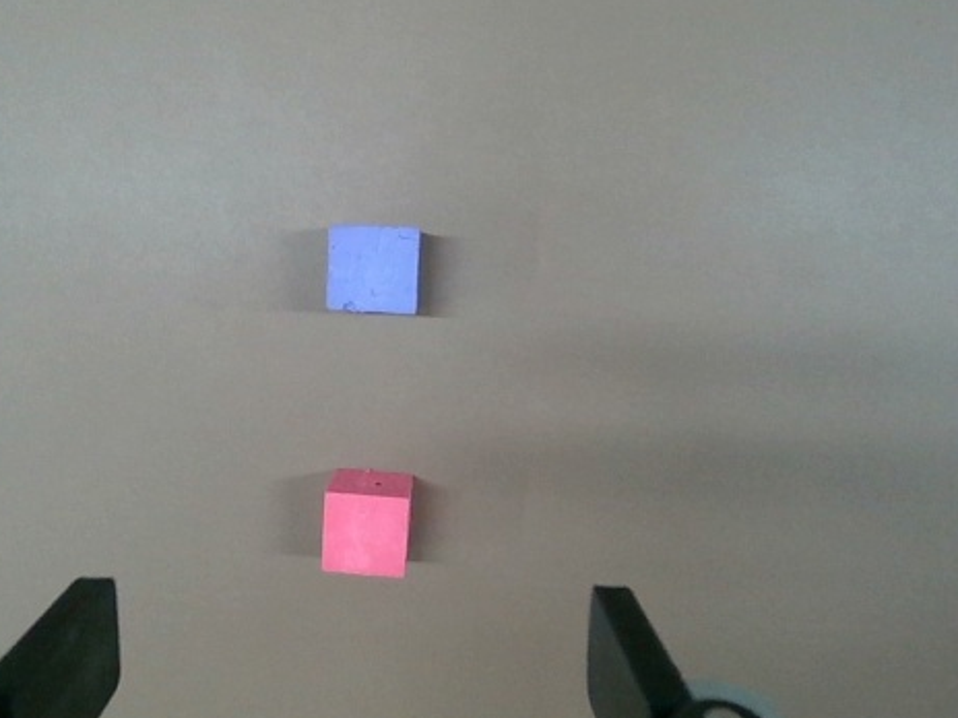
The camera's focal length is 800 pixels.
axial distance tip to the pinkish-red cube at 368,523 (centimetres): 39.5
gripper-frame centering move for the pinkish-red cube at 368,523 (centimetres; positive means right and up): -1.6, -11.0
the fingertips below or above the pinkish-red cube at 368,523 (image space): below
